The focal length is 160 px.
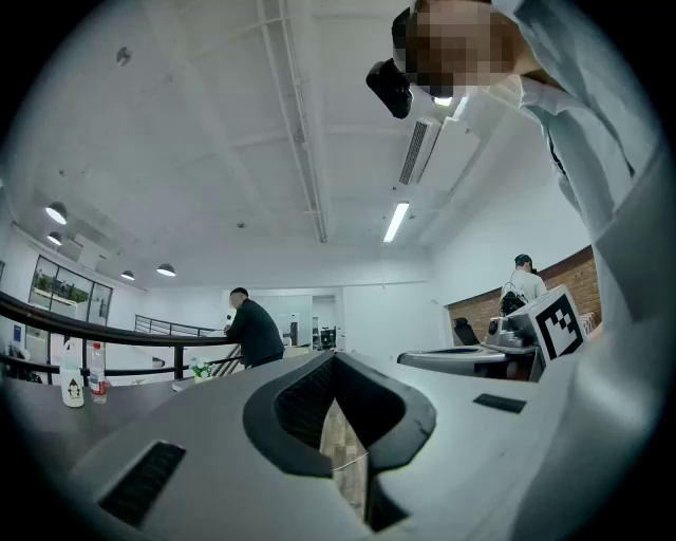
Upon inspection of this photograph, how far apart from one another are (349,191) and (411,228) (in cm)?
185.3

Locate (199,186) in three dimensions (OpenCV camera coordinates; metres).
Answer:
(-2.712, -1.641, 2.324)

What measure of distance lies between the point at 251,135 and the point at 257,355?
281.3 centimetres

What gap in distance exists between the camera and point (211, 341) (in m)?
1.082

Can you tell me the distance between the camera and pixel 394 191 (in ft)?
8.998

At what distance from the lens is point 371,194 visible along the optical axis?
2.854 metres

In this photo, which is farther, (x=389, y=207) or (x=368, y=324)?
(x=368, y=324)

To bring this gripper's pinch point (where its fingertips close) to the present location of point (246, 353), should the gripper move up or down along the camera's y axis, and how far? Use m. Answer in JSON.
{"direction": "down", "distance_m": 0.772}

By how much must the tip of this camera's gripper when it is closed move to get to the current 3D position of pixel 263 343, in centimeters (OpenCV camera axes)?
(-72.6, 66.7, 127.8)

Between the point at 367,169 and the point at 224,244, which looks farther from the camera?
the point at 224,244

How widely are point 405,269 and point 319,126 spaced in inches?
144.68

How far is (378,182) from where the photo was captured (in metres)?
2.560

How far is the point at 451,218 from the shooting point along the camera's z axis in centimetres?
302.5

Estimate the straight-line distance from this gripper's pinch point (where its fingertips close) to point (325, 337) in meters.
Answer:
7.926

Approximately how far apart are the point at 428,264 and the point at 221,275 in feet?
18.924

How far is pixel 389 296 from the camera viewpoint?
12.767 feet

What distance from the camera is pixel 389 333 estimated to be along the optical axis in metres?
3.658

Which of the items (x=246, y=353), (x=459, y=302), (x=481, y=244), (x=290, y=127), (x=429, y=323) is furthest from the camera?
(x=429, y=323)

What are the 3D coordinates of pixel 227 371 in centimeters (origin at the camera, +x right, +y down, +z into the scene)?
(-242.4, 224.3, 275.5)

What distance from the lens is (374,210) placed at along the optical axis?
10.747 ft

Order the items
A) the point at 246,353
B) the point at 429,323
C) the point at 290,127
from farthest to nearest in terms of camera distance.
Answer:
the point at 429,323 > the point at 290,127 > the point at 246,353

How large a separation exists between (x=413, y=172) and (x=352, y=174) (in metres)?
1.124

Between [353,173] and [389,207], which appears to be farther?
[389,207]

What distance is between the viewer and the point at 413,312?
3.771 m

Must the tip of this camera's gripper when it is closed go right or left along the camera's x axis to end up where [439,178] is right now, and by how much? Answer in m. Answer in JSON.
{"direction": "right", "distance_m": 1.327}

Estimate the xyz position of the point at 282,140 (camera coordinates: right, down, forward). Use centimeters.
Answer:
(-79.1, -187.6, 185.2)

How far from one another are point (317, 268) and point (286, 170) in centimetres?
237.1
